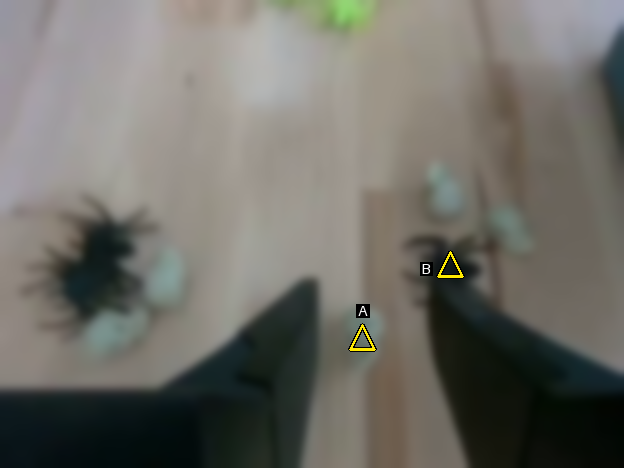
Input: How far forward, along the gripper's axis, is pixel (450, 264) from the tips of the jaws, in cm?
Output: 3.3
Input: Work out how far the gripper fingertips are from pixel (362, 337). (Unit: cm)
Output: 2.7
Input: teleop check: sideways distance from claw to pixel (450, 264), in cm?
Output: 2.5 to the right
